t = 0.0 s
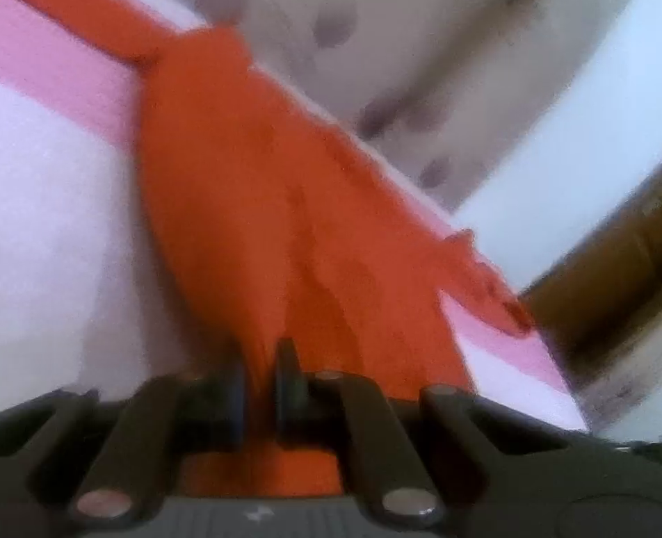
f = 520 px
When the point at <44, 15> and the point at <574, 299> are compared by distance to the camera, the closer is the point at <44, 15>.
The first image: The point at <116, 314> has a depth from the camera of 7 inches.
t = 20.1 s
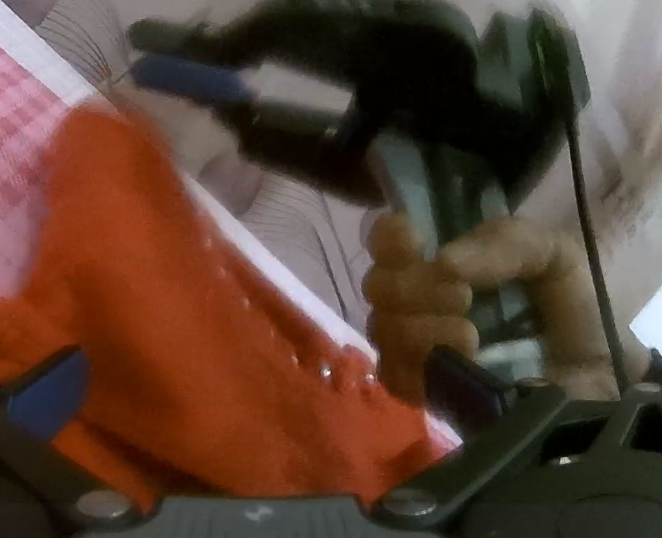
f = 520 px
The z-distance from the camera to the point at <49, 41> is 14 inches.
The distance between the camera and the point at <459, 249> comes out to 8 inches.
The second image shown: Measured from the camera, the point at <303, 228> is 19 inches away.
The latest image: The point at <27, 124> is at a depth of 10 inches.
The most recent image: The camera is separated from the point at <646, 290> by 24 inches.
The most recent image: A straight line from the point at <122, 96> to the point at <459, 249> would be 12 inches long.
